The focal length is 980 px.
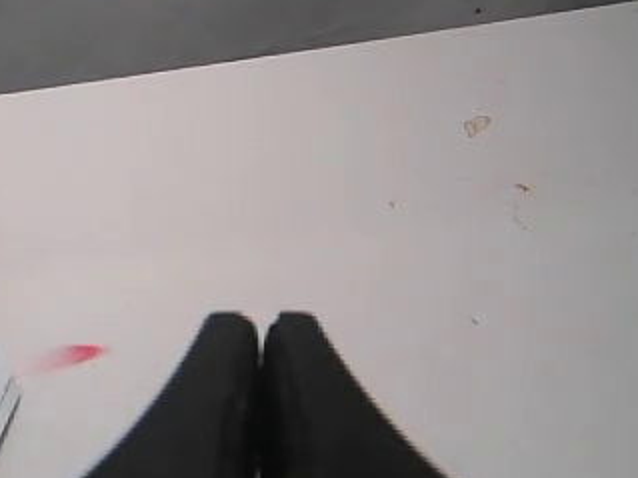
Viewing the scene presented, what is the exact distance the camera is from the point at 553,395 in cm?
38.2

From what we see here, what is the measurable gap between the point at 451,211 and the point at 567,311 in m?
0.09

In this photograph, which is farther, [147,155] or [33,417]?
[147,155]

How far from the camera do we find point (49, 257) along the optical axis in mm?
509

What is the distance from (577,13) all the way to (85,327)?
1.242 ft

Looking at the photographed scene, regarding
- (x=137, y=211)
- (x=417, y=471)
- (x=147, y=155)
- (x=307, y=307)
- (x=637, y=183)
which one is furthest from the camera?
(x=147, y=155)

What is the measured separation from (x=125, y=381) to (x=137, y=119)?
24.2cm

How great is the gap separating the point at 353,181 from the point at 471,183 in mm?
61

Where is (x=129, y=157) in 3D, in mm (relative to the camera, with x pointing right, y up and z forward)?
(-113, 49, 580)

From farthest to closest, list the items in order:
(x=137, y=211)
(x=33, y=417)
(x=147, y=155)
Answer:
1. (x=147, y=155)
2. (x=137, y=211)
3. (x=33, y=417)

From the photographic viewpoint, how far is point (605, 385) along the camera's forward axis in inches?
15.07

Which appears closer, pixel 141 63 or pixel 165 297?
pixel 165 297

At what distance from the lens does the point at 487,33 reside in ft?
2.10

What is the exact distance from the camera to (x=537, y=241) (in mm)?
458

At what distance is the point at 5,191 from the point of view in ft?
1.88

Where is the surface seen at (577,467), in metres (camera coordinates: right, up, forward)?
(0.088, -0.077, 0.354)

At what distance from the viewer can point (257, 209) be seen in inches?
20.20

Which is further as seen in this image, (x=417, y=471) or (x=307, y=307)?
(x=307, y=307)

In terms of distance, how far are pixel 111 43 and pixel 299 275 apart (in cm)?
57.0

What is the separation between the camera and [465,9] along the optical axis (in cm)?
92.8

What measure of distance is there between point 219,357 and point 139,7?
2.868ft

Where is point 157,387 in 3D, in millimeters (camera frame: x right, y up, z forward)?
(-68, -62, 418)

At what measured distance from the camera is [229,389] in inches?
3.79
